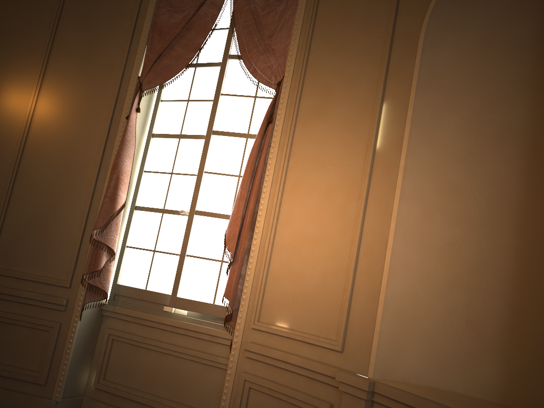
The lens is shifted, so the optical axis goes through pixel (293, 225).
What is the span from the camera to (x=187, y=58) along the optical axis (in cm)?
367

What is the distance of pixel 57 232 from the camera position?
11.9 ft

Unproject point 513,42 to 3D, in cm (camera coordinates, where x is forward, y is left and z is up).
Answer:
(250, -117, 97)

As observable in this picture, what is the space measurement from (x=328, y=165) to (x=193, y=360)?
1693mm

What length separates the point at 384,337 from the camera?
228 centimetres

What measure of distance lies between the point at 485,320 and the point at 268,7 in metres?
2.60

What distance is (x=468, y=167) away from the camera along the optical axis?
2.46 meters

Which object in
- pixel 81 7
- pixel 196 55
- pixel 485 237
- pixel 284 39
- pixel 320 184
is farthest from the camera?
pixel 81 7

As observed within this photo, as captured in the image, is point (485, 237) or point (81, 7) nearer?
point (485, 237)

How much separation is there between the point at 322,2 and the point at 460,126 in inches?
53.8

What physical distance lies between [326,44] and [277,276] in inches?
60.0

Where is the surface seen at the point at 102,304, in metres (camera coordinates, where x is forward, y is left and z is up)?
(3.70, 1.50, -0.62)

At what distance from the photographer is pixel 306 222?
2817 mm

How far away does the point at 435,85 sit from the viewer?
98.9 inches

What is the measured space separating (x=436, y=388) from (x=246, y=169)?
1.73m

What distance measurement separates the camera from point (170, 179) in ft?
12.3

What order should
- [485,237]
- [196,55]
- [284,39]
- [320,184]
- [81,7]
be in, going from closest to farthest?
[485,237], [320,184], [284,39], [196,55], [81,7]

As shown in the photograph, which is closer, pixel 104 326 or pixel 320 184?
pixel 320 184

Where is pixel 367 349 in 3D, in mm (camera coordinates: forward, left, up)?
(2303, -360, -604)

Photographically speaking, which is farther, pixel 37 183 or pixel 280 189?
pixel 37 183

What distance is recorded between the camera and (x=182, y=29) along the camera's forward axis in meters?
3.67

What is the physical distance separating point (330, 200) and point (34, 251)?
2387 mm

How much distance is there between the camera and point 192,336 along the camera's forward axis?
132 inches
